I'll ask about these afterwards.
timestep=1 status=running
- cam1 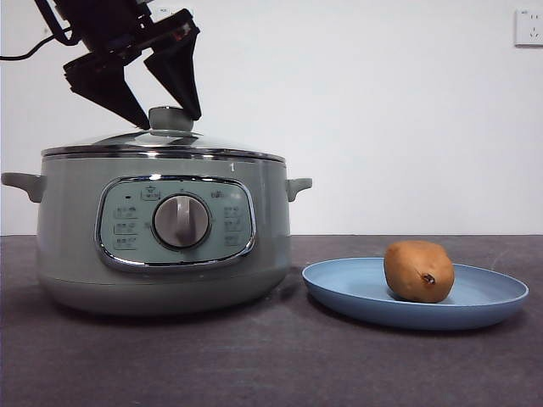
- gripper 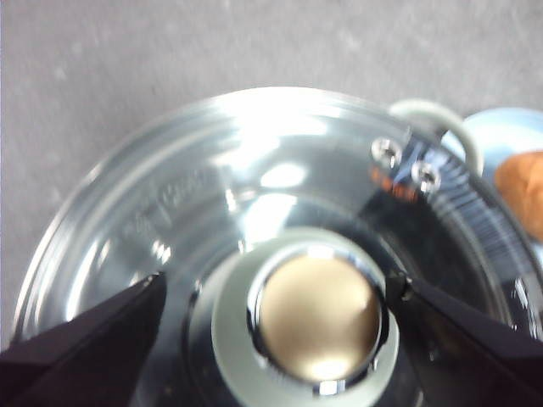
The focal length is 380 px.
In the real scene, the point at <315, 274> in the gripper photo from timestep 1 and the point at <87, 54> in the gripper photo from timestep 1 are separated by 37cm, point to point.
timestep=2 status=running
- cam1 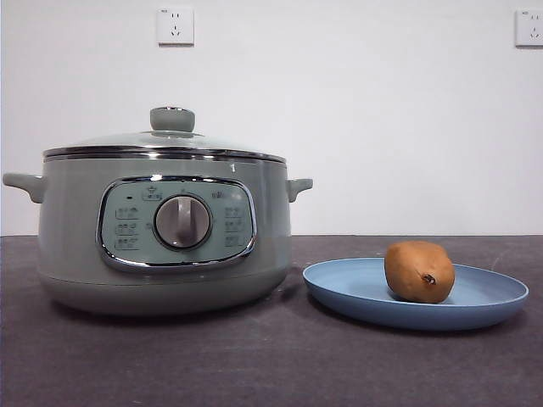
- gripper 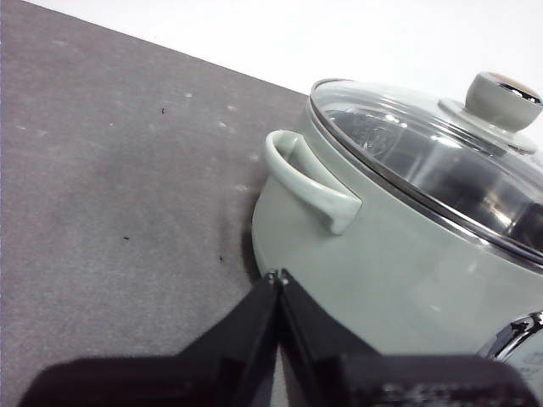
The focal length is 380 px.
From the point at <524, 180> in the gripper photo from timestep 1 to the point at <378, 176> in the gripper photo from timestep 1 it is 17cm.
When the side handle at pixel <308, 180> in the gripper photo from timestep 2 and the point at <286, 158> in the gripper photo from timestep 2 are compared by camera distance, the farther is the point at <286, 158> in the gripper photo from timestep 2.
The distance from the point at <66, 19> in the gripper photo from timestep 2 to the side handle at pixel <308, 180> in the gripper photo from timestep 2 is 63cm.
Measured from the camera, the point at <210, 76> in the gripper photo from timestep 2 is 66cm away.
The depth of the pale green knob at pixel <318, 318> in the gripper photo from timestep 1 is 12cm.
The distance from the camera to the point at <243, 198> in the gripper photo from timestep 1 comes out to 24cm.
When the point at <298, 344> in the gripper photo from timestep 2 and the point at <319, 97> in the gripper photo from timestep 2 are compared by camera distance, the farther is the point at <319, 97> in the gripper photo from timestep 2.
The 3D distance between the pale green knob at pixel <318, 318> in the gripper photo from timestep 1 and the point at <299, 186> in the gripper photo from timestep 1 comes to 12cm.
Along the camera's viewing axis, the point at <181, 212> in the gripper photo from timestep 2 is 34cm out.
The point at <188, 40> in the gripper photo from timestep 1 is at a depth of 40cm.
